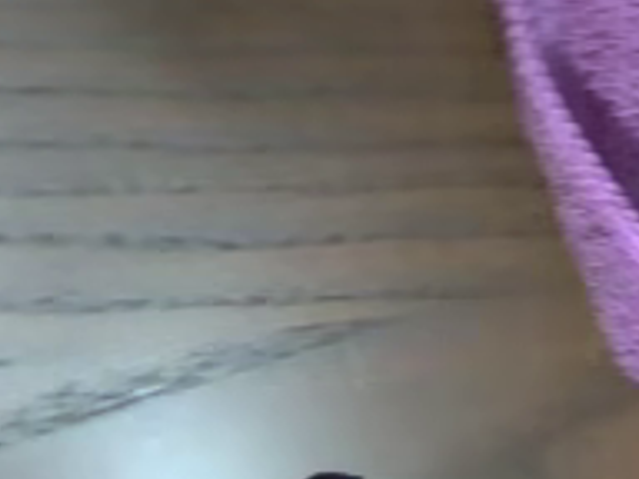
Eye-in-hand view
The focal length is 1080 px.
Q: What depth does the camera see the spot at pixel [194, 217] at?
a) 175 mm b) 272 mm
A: a
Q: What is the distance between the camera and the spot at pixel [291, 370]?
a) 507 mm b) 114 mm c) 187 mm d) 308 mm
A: c
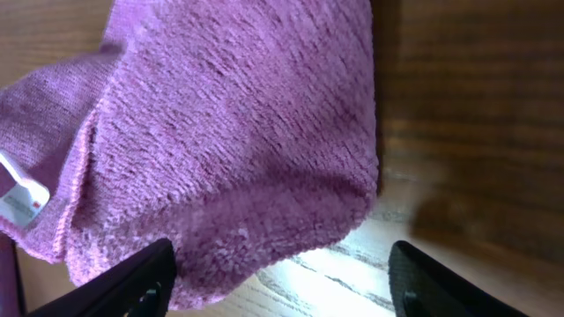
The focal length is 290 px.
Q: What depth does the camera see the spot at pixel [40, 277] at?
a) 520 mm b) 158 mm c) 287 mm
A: c
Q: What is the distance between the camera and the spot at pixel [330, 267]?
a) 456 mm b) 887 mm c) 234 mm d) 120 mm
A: d
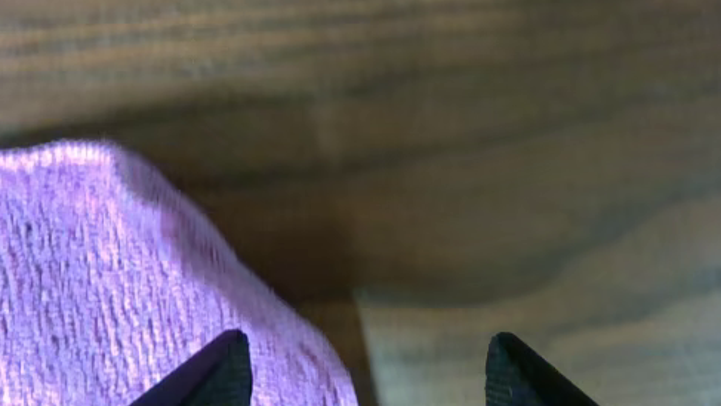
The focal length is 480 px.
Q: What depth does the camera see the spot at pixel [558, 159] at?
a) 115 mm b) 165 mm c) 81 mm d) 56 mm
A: a
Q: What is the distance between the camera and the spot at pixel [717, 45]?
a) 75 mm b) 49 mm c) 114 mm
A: c
